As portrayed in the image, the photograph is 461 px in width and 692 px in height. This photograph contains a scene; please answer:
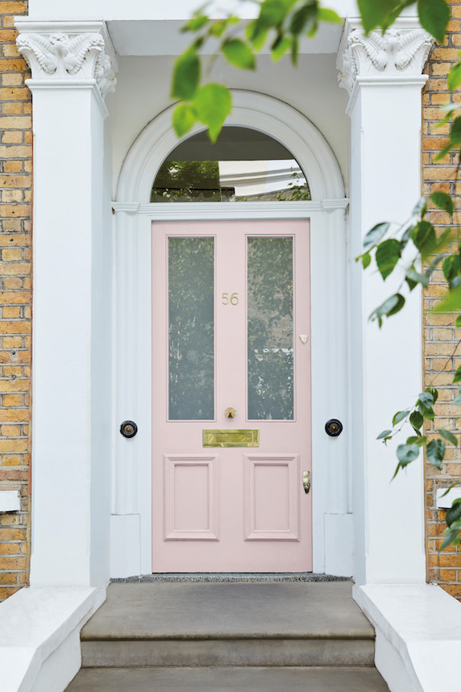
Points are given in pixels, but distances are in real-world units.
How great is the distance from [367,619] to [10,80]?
320cm

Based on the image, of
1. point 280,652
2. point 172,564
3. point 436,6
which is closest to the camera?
point 436,6

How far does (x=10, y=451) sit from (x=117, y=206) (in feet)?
5.31

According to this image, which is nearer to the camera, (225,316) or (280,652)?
(280,652)

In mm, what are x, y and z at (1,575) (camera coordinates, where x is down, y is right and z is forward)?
(1133, -1133, 3637)

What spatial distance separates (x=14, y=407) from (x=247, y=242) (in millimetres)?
1736

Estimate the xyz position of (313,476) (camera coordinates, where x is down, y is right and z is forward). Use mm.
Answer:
(774, 496, 4390)

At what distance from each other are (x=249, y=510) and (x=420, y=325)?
1.54 metres

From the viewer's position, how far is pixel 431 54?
12.3 ft

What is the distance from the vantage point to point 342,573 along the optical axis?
14.0 feet

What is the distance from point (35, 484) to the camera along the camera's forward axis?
11.8ft

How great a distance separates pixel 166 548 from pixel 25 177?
2254mm

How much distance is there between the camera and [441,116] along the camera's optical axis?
148 inches

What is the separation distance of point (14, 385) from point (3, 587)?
100cm

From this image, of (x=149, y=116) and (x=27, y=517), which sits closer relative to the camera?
(x=27, y=517)

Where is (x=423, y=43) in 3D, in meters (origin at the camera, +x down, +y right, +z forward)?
(-1.48, 0.95, 3.63)

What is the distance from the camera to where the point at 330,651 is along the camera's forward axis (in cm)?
335

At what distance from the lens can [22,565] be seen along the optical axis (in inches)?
143

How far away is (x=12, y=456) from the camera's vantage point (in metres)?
3.69

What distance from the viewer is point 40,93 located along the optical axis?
370 centimetres

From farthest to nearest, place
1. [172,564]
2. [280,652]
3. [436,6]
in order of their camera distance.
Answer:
1. [172,564]
2. [280,652]
3. [436,6]

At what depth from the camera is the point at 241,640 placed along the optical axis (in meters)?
3.36

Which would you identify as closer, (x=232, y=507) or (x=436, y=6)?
(x=436, y=6)
